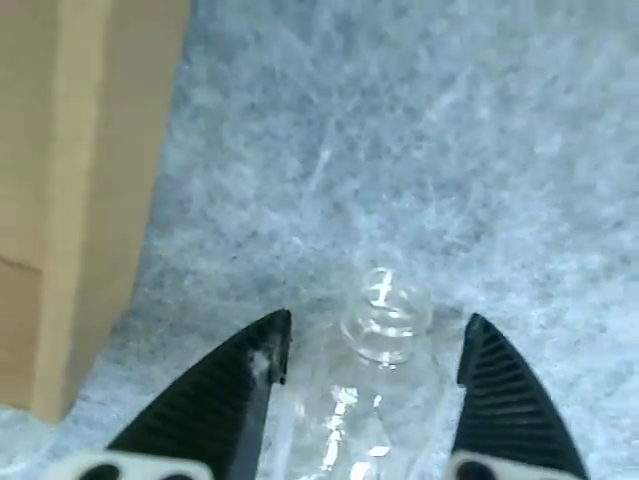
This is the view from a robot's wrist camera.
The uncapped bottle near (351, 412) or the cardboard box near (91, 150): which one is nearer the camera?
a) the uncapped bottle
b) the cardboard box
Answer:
b
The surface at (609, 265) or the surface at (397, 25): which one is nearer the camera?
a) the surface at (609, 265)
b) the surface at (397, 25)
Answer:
b
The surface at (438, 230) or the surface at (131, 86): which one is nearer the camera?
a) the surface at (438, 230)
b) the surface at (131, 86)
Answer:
b
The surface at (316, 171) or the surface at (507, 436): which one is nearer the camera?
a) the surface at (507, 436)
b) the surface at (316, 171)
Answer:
a
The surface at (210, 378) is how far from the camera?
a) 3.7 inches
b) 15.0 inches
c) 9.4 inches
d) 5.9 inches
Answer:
a
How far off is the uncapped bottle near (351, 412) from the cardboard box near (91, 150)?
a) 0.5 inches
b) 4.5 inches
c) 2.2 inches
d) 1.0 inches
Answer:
b
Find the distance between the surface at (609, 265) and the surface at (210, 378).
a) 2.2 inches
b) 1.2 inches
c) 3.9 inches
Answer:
c
